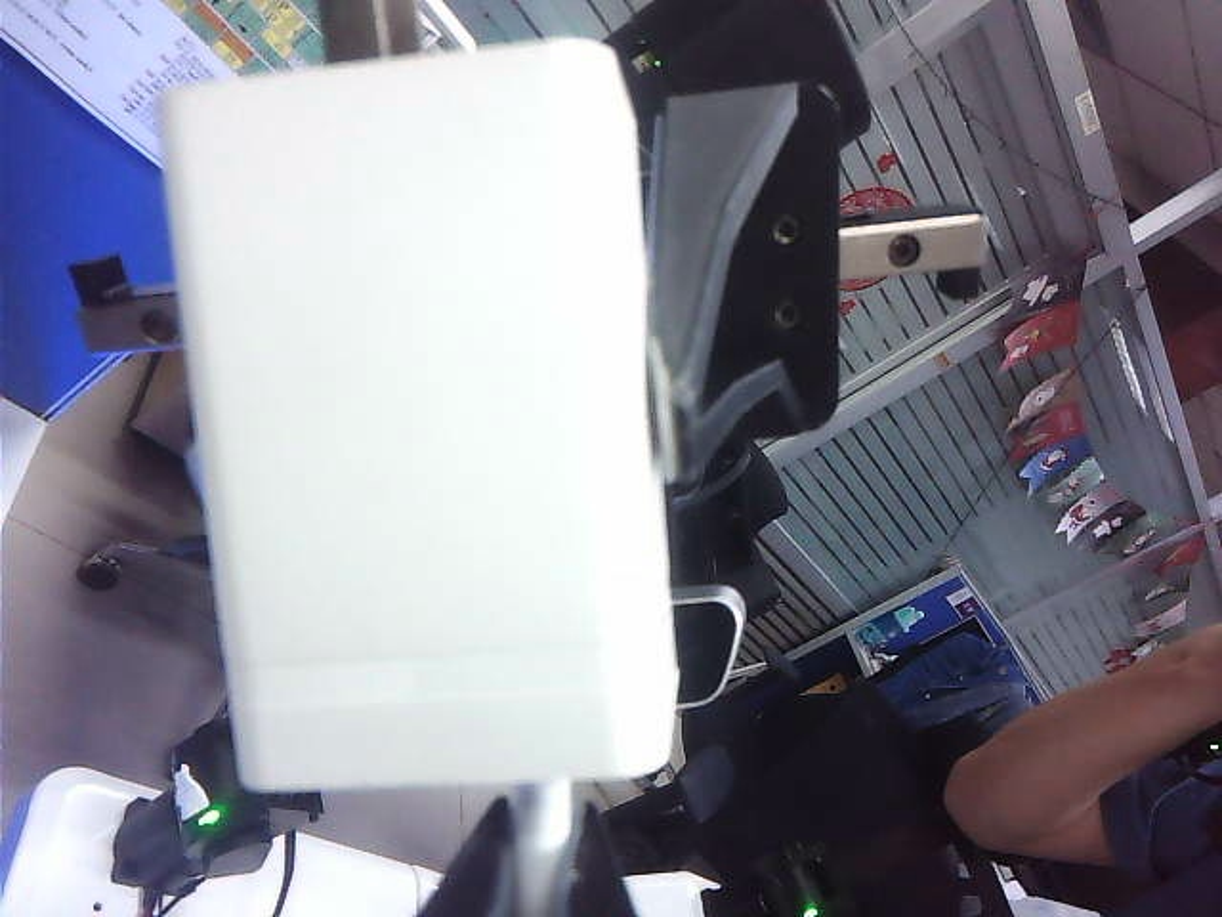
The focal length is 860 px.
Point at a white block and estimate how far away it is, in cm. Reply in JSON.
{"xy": [409, 249], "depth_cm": 7.6}
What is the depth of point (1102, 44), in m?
2.899
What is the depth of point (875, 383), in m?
2.662
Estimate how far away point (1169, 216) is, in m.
2.559
